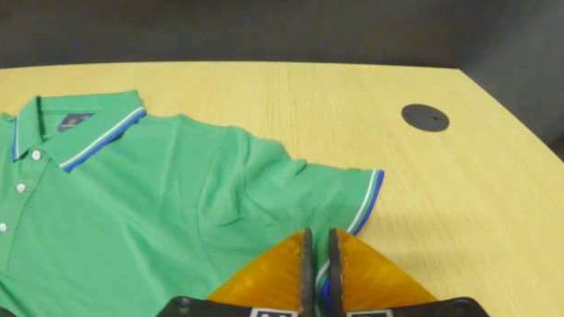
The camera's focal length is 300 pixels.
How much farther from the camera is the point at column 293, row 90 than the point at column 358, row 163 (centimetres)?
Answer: 9.0
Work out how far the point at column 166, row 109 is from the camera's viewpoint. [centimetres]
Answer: 28.7
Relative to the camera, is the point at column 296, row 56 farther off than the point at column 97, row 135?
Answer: yes
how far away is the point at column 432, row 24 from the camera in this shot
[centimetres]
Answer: 31.9
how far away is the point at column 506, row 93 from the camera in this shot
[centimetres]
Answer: 36.6
